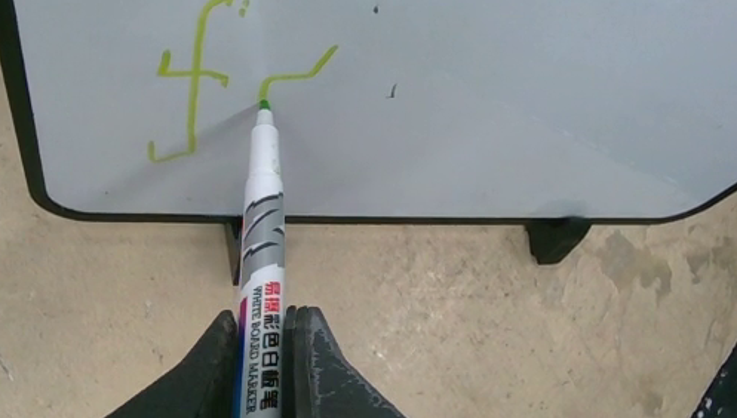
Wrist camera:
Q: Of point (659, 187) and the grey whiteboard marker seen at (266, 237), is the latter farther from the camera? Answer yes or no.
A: no
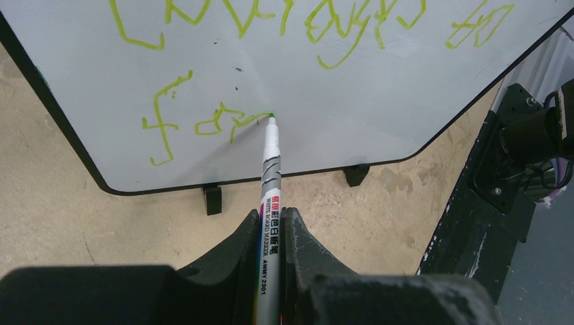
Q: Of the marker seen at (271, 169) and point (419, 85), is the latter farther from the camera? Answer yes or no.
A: yes
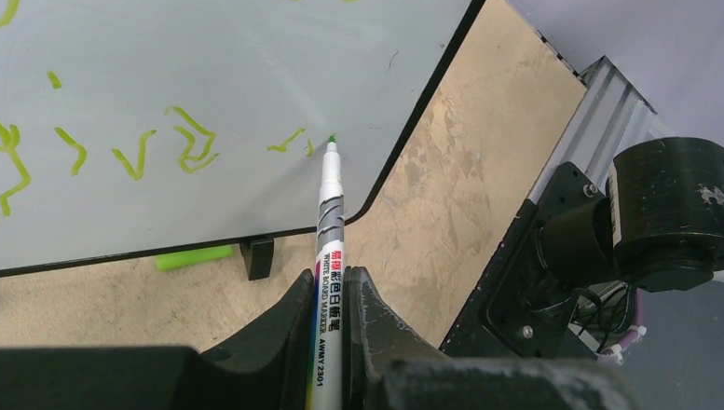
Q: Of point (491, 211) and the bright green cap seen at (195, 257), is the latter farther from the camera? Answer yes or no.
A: no
